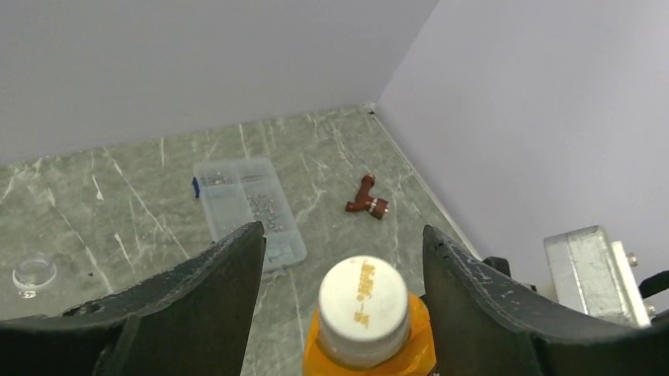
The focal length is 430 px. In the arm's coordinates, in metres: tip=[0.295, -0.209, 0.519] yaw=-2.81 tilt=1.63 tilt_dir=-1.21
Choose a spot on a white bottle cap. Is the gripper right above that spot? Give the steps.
White bottle cap: at (363, 294)
Spot straight below the gripper: below the picture
Gap right in the picture ≈ 0.008 m
Gap up in the picture ≈ -0.022 m (measured in the arm's xy plane; from this camera angle, the point appears above the landing spot)
Picture right, in the arm's axes = (cos(yaw), sin(yaw)) = (cos(-2.81), sin(-2.81)) = (-0.946, -0.326)
Picture up, in the arm's axes = (-sin(yaw), cos(yaw)) = (0.326, -0.946)
Move = gap right · picture right + gap up · picture up = 0.008 · (-0.946, -0.326) + (-0.022) · (0.326, -0.946) = (-0.015, 0.018) m
New position = tip + move = (0.295, -0.209) + (-0.015, 0.018) = (0.280, -0.191) m
Distance to move = √((-0.015)² + 0.018²) = 0.023 m
Lined up (within 0.02 m)? 0.023 ≥ 0.02, so no
